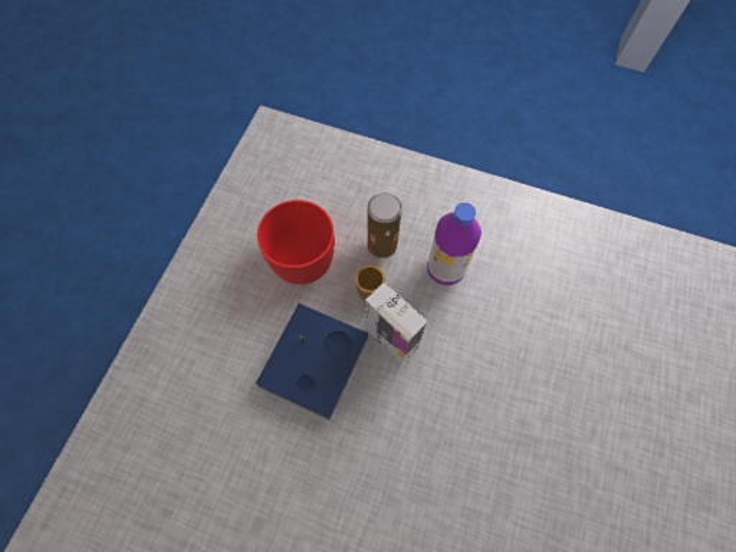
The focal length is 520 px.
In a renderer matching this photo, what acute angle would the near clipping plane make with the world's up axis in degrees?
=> ~66 degrees
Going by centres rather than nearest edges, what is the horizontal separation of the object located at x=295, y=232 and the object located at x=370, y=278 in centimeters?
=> ~13 cm
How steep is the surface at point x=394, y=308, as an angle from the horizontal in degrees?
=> ~0 degrees
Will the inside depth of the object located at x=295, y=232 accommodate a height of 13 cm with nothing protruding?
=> No
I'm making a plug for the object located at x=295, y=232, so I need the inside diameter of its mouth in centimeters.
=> ~12 cm
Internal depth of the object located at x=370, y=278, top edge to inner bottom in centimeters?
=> ~4 cm
